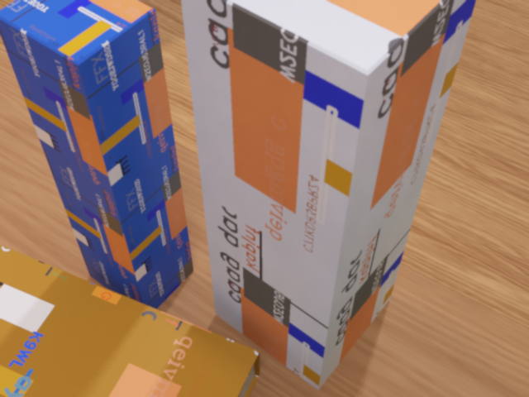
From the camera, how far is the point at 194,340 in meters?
0.346

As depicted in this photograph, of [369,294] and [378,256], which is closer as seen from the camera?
[378,256]

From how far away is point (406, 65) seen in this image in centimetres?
21.0

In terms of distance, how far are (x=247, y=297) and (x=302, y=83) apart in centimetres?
15.6

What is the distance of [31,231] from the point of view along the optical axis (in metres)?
0.419

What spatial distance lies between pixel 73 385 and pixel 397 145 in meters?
0.194

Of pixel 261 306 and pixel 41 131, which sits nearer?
pixel 41 131

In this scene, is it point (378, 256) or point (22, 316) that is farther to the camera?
point (22, 316)

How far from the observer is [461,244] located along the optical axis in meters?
1.404

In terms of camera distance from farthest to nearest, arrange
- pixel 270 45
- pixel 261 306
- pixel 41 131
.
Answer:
pixel 261 306
pixel 41 131
pixel 270 45

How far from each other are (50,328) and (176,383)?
0.072 m

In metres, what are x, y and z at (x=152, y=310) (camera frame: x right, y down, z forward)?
(-0.057, 0.057, 0.356)

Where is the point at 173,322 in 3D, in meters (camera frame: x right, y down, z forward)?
(-0.046, 0.062, 0.352)

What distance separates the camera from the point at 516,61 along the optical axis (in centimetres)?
174.3

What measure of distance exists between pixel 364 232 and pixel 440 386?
133mm

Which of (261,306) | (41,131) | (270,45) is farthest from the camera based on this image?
(261,306)

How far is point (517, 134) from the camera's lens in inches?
62.61

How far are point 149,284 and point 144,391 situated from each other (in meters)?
0.058

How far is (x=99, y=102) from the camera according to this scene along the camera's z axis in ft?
0.846

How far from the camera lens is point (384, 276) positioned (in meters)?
0.346

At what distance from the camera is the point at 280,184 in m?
0.253

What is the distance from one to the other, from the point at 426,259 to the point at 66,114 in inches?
46.81

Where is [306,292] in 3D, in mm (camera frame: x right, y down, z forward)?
(18, 40, 295)
